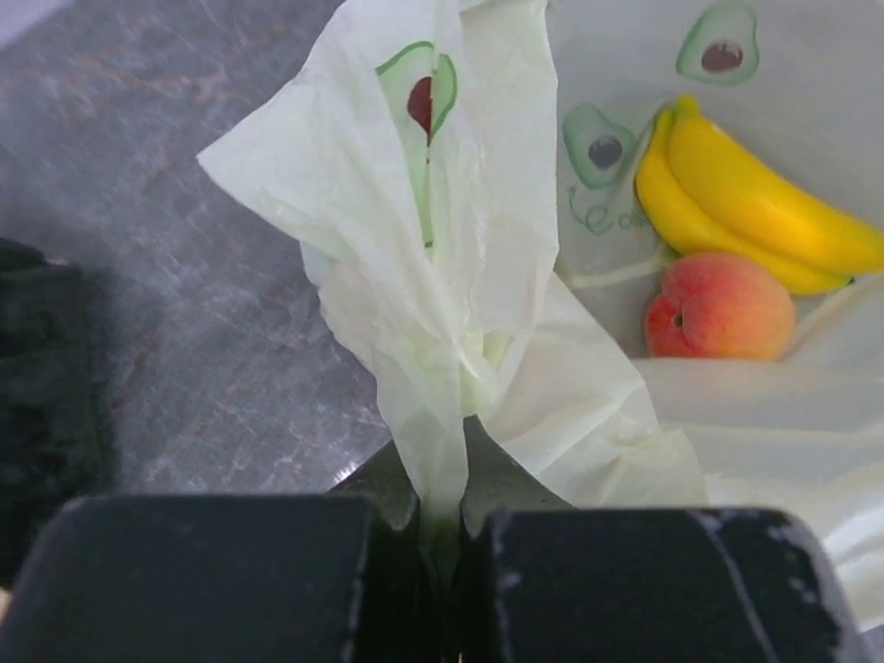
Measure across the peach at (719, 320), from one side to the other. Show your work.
True size ≈ 6.1 cm
Edge pixels: (718, 358), (722, 253)
Size in pixels = √((722 - 718)² + (358 - 253)²) = 105 px
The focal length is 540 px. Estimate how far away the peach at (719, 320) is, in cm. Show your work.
Distance = focal length · true size / size in pixels = 540 · 6.1 / 105 = 31.4 cm
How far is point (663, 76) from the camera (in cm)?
35.3
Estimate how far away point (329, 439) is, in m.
0.346
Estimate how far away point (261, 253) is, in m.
0.349
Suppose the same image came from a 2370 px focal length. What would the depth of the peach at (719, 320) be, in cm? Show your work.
Distance = focal length · true size / size in pixels = 2370 · 6.1 / 105 = 137.7 cm
